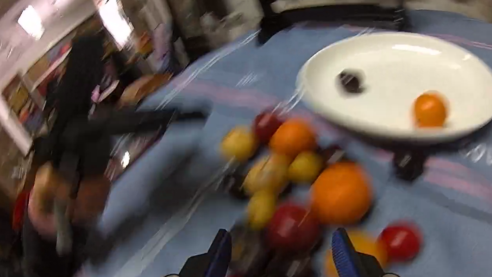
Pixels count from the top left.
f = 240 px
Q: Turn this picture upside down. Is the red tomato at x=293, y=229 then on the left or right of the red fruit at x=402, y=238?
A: right
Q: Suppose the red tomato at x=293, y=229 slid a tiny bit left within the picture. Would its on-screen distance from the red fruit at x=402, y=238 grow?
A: yes
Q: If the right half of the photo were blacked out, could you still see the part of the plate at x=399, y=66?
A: no
